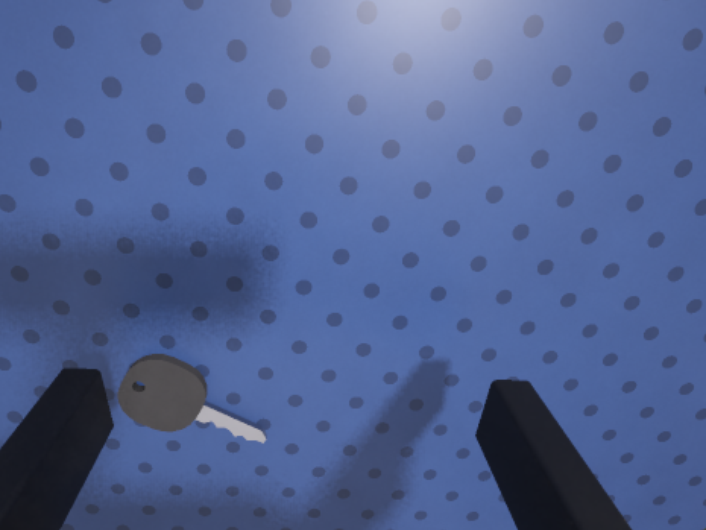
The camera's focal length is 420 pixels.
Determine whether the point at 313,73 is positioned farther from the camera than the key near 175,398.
no
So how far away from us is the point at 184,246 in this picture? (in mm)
113
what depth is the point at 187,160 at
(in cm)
10.6
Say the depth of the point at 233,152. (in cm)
10.7
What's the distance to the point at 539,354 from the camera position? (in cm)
14.3
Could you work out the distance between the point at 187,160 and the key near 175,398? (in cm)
7.4
